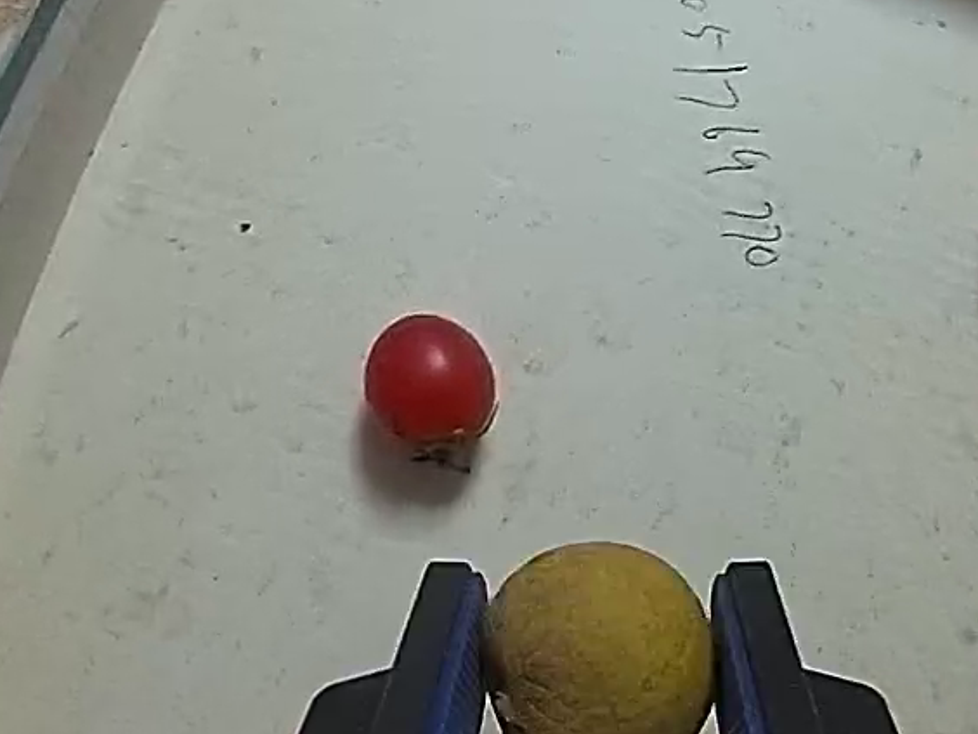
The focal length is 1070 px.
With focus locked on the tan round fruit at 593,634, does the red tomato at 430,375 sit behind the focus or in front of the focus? Behind the focus
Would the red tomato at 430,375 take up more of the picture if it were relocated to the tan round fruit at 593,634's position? Yes
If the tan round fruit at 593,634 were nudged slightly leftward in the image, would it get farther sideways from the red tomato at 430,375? No
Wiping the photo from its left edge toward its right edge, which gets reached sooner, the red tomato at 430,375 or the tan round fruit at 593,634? The red tomato
